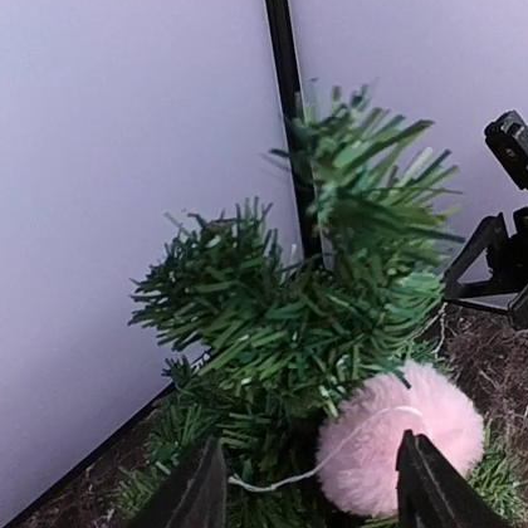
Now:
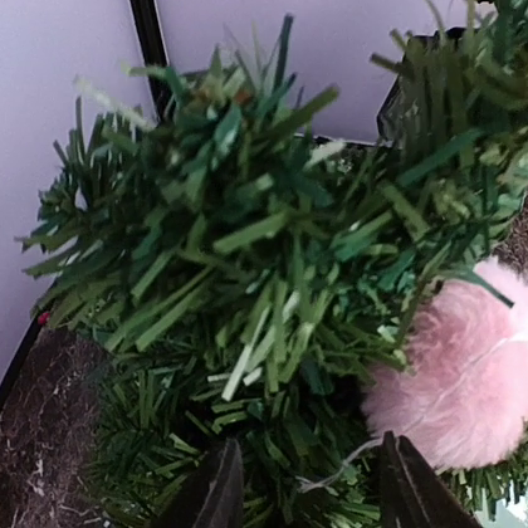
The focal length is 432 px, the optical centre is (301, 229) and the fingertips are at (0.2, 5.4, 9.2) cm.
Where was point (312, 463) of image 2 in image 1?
[269, 477]
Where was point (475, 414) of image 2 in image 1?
[367, 461]
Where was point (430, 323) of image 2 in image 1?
[357, 393]
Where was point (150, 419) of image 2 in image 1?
[189, 440]
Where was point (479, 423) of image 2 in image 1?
[370, 469]
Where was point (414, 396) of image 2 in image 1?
[334, 440]
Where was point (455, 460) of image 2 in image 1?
[352, 496]
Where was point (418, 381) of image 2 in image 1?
[338, 429]
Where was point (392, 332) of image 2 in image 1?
[334, 395]
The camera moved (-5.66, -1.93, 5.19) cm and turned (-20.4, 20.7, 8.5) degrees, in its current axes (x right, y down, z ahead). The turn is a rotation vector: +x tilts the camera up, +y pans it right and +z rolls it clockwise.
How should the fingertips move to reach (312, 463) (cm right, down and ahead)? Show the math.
In image 1: (269, 477)
Lens distortion: large, but it mostly cancels out here
Without the rotation = (269, 477) rotated by (20.4, -20.7, -8.5) degrees = (141, 324)
Shift in x = 141 - 312 = -171 px
Pixels from centre = 141 - 301 = -160 px
Depth = (focal length × move right - pixels from centre × move ahead) / shift = (432 × (-5.66) - (-160) × 5.19) / (-171) = (-2445.12 - (-830.4)) / (-171) = -1614.72 / (-171) = 9.4 cm
Right of the camera ≈ 0.3 cm
Down from the camera ≈ 5.7 cm
Offset = (right, down, depth) - fingertips = (0.3, 5.7, 9.4) - (0.2, 5.4, 9.2) = (0.1, 0.3, 0.2) cm
Between the fingers? yes
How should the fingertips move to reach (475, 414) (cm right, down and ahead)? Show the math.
In image 1: (367, 461)
Lens distortion: large, but it mostly cancels out here
Without the rotation = (367, 461) rotated by (20.4, -20.7, -8.5) degrees = (229, 288)
Shift in x = 229 - 475 = -246 px
Pixels from centre = 229 - 301 = -72 px
Depth = (focal length × move right - pixels from centre × move ahead) / shift = (432 × (-5.66) - (-72) × 5.19) / (-246) = (-2445.12 - (-373.68)) / (-246) = -2071.44 / (-246) = 8.4 cm
Right of the camera ≈ 3.9 cm
Down from the camera ≈ 4.1 cm
Offset = (right, down, depth) - fingertips = (3.9, 4.1, 8.4) - (0.2, 5.4, 9.2) = (3.7, -1.3, -0.8) cm
Between the fingers? maybe
